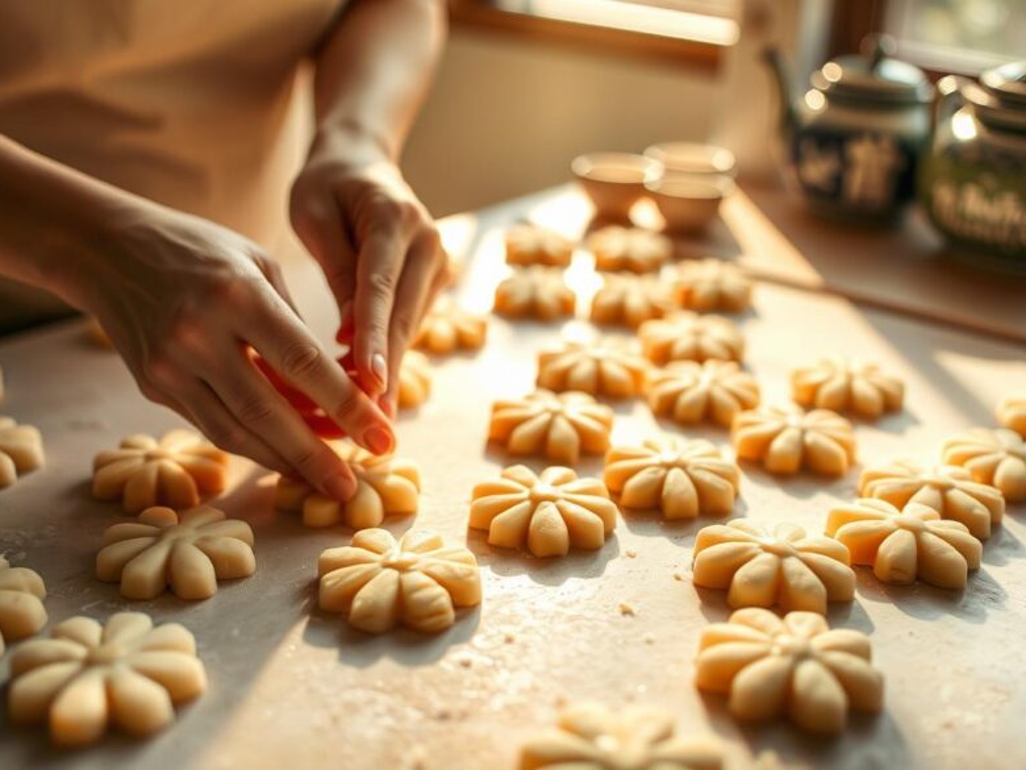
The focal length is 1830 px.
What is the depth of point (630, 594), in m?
0.618
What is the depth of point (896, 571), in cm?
62.6
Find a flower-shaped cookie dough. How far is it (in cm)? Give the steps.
Pixel: (104, 677)
Opposite edges: (11, 693), (201, 662)
Apparent size = √((201 - 11)² + (693 - 662)²) = 193 px
Physical size ≈ 5.8 cm
Depth = focal length × physical size / apparent size = 1830 × 5.8 / 193 = 55.0 cm
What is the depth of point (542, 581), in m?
0.624
